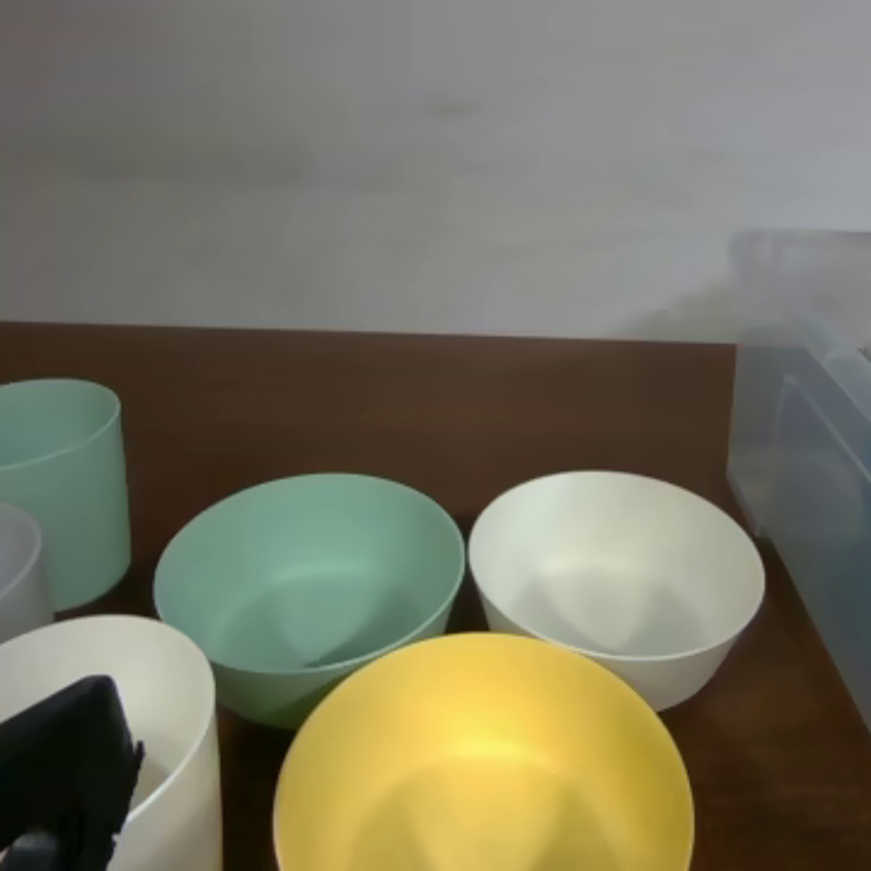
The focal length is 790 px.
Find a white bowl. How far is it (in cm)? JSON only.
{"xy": [618, 569], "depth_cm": 37.8}
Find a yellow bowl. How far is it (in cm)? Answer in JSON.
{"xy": [482, 760], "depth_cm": 28.3}
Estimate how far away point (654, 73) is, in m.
0.530
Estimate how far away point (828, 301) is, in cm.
42.9
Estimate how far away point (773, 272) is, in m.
0.361
